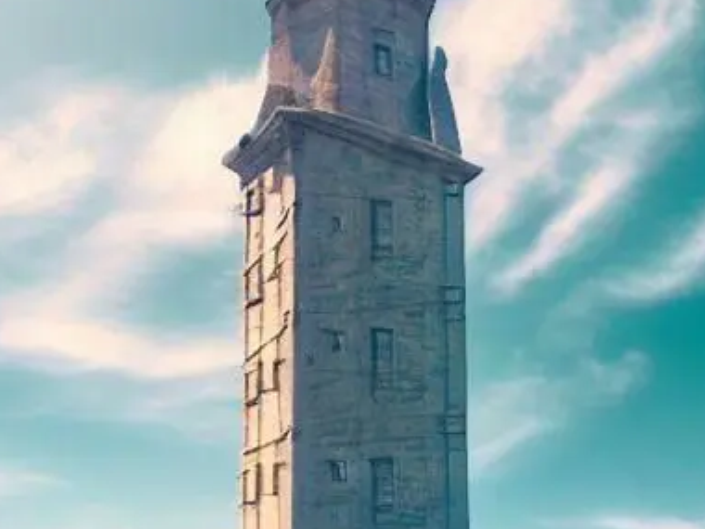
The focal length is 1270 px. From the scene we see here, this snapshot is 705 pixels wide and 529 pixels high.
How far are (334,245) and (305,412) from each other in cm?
478

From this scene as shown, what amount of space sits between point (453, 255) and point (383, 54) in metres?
6.83

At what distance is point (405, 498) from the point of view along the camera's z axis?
114ft

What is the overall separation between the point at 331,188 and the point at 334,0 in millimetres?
6316

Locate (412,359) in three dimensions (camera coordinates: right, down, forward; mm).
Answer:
(1699, 2649, 35735)

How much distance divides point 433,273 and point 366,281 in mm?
2073

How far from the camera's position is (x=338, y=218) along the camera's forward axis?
119 ft

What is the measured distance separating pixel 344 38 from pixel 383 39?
1531mm

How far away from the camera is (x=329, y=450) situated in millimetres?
34770

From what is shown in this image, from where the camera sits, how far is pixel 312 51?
127 feet

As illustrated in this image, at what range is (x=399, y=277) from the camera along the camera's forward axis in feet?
119

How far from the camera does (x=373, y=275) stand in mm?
35937

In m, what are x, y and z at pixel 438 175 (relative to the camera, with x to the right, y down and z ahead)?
(2.55, -2.64, 37.35)

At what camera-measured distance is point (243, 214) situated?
40455 millimetres

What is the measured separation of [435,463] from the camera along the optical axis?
35.2 metres

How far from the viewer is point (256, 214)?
39.4 meters

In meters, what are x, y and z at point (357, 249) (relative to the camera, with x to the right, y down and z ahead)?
(0.14, -0.43, 35.97)

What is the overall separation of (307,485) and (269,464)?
84.2 inches
